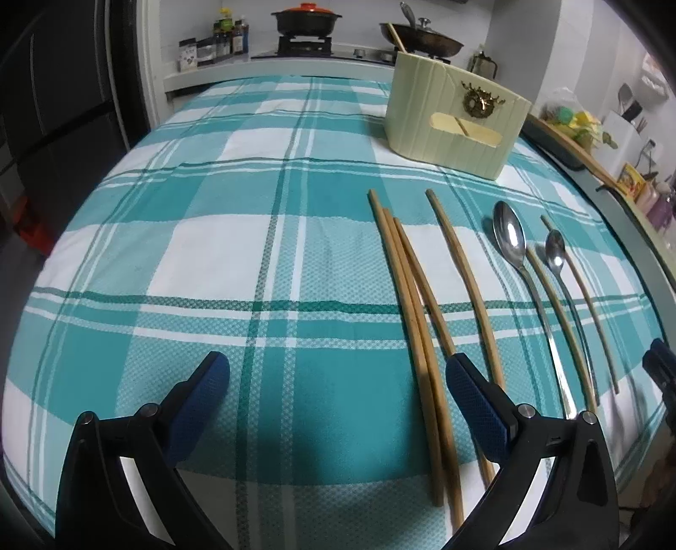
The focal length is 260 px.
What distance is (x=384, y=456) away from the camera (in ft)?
0.328

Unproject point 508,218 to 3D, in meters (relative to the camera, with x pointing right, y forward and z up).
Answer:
(0.154, 0.191, 0.055)

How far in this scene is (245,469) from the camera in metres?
0.090

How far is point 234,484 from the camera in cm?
8.4

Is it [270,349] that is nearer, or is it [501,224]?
[270,349]

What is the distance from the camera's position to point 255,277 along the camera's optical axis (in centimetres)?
15.5

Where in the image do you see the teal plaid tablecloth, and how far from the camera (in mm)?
(211, 254), 162 mm

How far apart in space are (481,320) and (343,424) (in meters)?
0.105

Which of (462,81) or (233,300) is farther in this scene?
(462,81)

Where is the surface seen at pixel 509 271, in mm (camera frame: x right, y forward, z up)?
(143, 182, 7)

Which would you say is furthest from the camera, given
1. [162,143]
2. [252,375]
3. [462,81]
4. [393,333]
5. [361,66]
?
[361,66]

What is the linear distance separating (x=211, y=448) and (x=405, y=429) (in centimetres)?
9.4

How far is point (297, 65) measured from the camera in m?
0.501

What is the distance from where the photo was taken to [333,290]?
6.04 inches

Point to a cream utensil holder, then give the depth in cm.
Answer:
(456, 123), 22.8 cm

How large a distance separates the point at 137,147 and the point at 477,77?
44.9cm

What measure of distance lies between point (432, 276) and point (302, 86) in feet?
1.774

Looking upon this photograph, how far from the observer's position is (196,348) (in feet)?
0.403

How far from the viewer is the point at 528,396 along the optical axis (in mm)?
118
